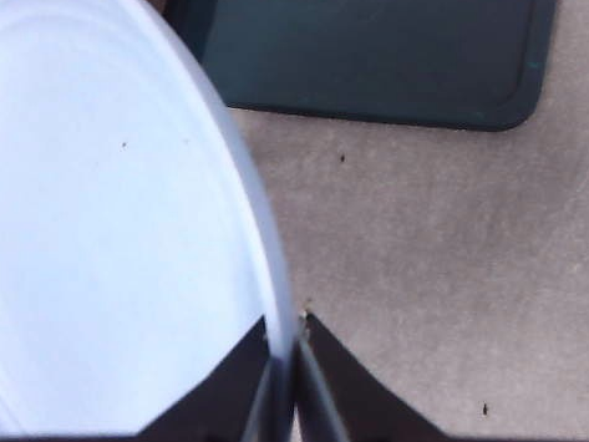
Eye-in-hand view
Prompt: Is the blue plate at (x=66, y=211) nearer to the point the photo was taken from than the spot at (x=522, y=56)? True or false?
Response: True.

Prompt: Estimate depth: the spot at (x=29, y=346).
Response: Approx. 20.6 cm.

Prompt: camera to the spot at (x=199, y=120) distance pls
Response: Approx. 10.6 cm.

